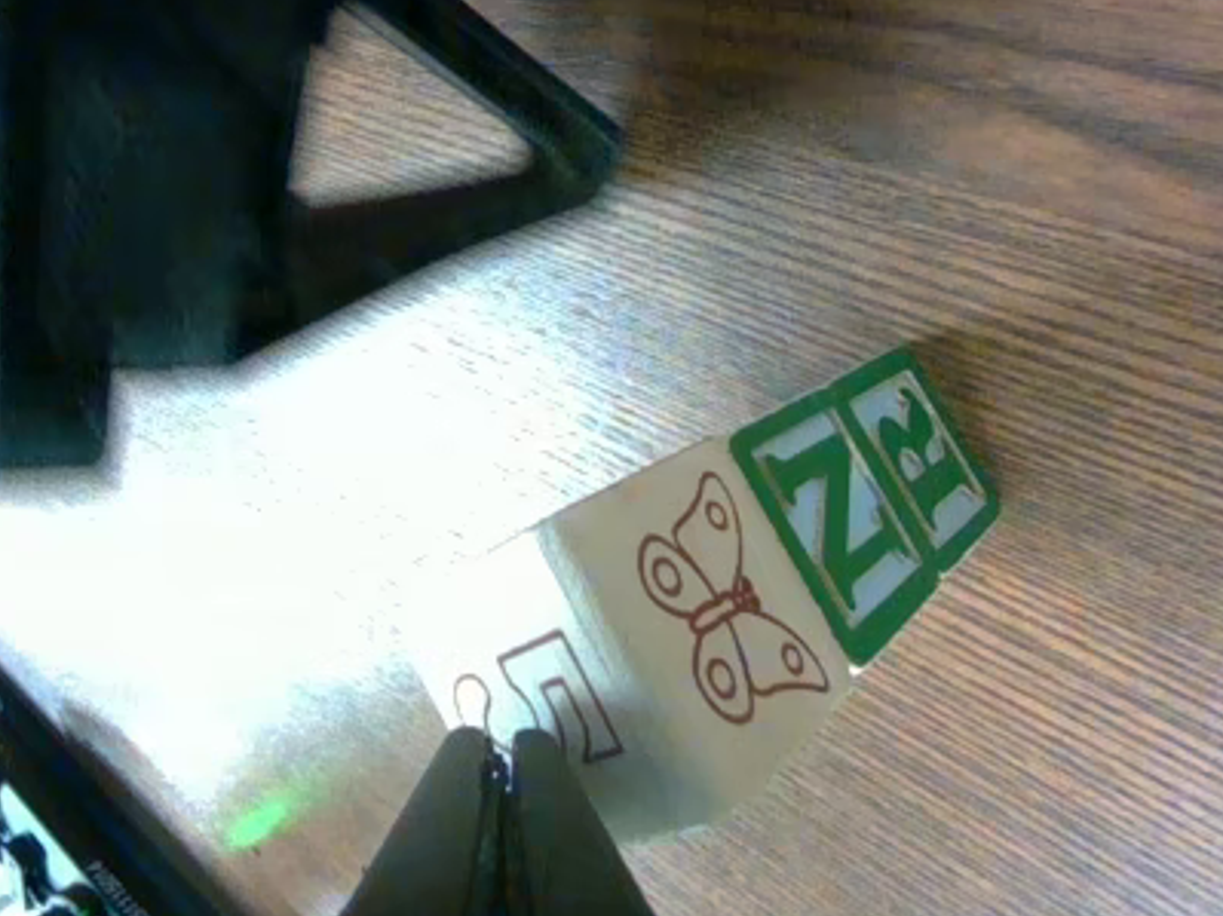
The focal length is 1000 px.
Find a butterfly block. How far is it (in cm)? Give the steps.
Location: (666, 629)
Opposite edges: (645, 470), (794, 745)
Apparent span = sqrt((794 - 645)**2 + (745 - 470)**2) = 313 px
True span ~ 3.1 cm
Distance = focal length * true span / apparent span = 1000 * 3.1 / 313 = 9.9 cm
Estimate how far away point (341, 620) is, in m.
0.271
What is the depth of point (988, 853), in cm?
16.5
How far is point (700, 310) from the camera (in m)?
0.176
